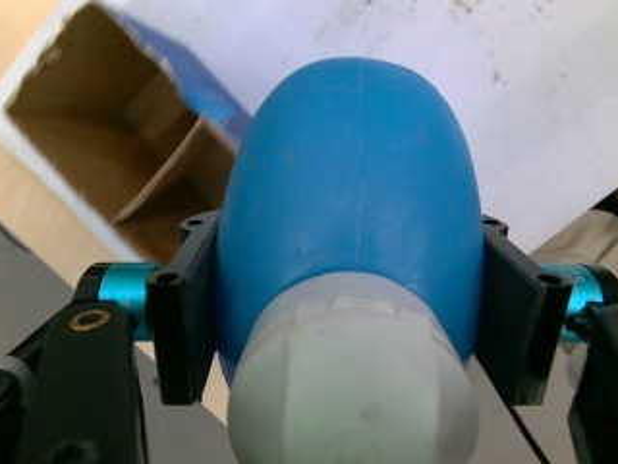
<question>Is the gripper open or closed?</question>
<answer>The gripper is partly open, with its jaws closed around a blue object.</answer>
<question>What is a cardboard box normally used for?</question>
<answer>A cardboard box is normally used for storing or carrying things.</answer>
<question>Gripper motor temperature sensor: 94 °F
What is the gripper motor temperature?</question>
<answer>The gripper motor temperature is 94 °F.</answer>
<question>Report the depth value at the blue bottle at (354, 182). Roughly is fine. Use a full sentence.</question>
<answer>The scene depth at the blue bottle at (354, 182) is 8 centimetres.</answer>
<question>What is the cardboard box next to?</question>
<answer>The cardboard box is next to the blue object with the whitish end.</answer>
